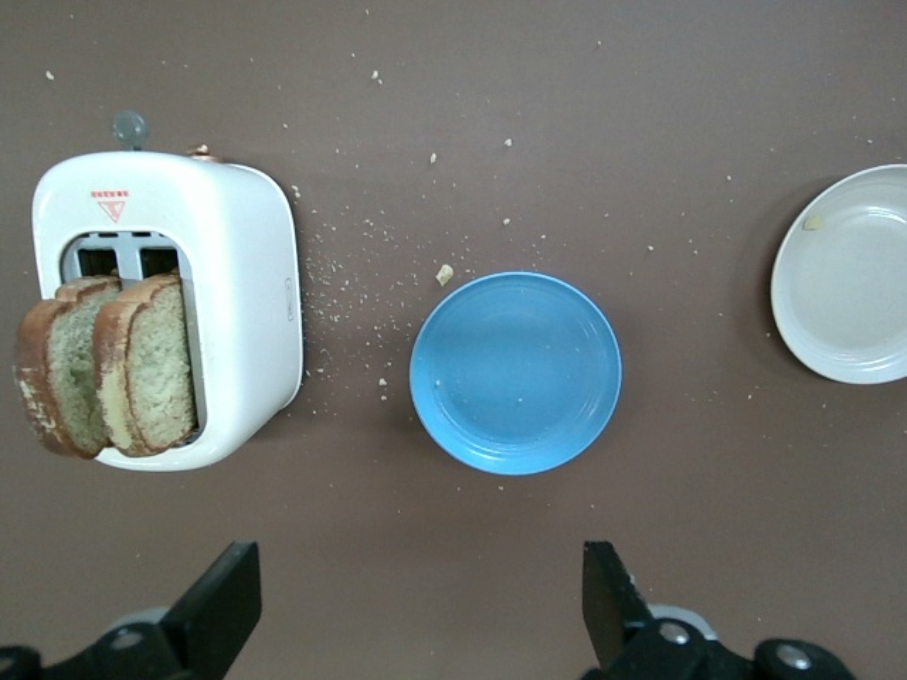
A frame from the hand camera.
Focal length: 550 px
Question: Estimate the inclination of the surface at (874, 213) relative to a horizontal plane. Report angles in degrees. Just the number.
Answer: 1

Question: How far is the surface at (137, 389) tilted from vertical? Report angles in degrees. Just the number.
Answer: 2

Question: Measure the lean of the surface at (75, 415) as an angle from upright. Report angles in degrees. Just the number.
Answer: 1

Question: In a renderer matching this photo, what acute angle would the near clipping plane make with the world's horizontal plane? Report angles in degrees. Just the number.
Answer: 13

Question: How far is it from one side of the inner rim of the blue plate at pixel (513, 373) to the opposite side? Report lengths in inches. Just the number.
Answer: 7.3

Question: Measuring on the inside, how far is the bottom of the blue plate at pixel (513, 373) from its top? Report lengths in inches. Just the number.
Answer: 0.7

